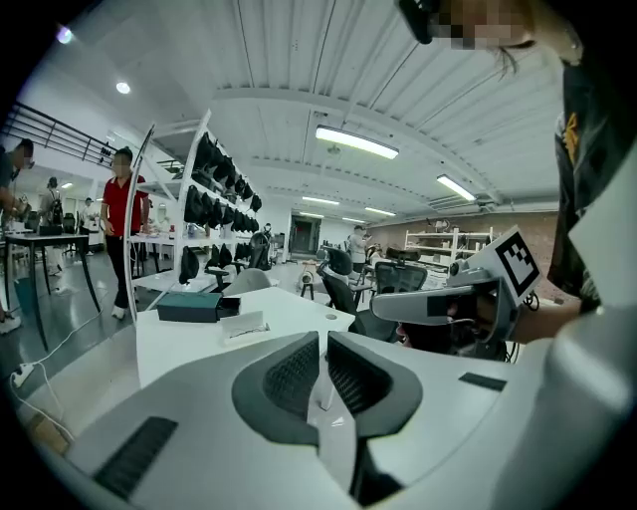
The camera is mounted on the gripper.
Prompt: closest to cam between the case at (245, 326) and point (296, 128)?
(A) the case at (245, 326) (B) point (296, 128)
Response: A

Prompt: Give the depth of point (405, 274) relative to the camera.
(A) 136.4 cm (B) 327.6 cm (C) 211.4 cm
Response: A

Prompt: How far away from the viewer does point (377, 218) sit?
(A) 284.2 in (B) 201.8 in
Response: B

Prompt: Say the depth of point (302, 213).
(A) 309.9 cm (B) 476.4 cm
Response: B

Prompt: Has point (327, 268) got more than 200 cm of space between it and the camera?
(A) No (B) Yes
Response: A

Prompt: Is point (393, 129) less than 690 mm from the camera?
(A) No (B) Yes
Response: A

